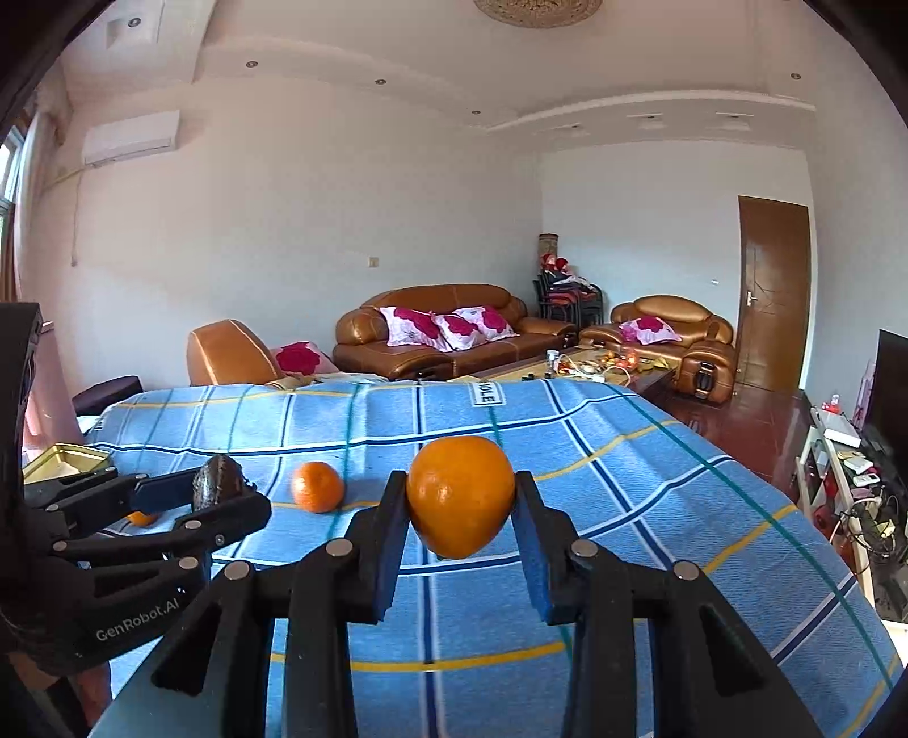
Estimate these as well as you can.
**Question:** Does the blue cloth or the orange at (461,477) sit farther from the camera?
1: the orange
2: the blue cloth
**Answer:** 2

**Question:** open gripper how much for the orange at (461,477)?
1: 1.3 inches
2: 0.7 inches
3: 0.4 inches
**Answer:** 1

